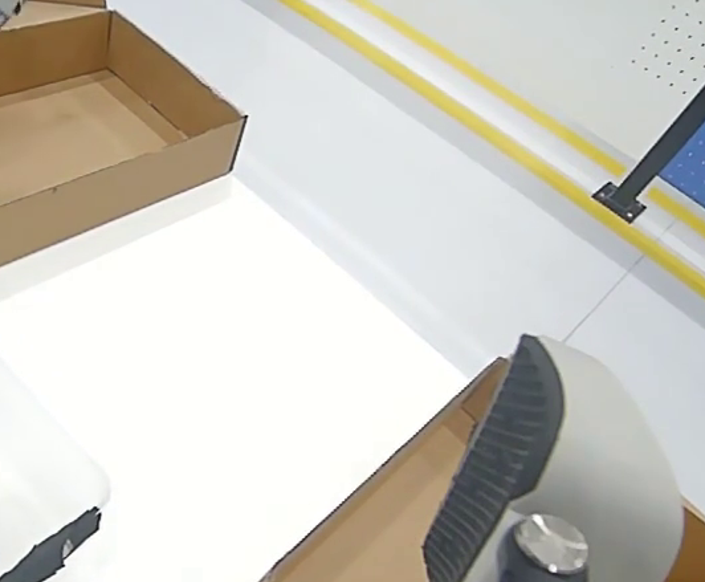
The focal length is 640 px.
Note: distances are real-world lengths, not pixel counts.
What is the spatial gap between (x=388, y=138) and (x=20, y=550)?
150.1cm

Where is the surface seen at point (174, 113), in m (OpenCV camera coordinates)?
(-0.180, -0.175, 0.629)

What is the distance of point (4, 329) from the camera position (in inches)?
16.45

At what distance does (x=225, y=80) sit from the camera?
164.0 centimetres

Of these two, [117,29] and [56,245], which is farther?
[117,29]

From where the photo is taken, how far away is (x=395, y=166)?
1.642 meters

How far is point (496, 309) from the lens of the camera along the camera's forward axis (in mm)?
1457

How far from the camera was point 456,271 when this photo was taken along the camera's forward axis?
1.487 meters

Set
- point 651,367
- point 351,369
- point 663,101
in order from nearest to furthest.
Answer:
point 351,369, point 651,367, point 663,101

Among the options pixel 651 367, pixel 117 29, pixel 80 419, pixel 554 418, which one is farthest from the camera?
pixel 651 367

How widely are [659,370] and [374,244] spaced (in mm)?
666

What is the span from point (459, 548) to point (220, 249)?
0.473 metres

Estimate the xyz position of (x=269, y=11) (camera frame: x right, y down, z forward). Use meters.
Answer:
(-0.252, -0.837, 1.946)

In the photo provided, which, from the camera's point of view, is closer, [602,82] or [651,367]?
[651,367]

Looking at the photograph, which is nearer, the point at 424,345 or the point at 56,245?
the point at 56,245

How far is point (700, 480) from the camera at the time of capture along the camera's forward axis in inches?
53.89

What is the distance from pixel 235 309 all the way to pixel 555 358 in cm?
42.6

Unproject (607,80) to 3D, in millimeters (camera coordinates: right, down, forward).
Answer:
(629, -518, 1763)

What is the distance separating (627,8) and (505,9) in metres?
0.295

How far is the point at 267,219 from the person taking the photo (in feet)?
1.941

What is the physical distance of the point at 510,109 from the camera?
1908mm

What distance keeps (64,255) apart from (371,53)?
1.558 meters

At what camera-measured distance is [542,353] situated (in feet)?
0.346
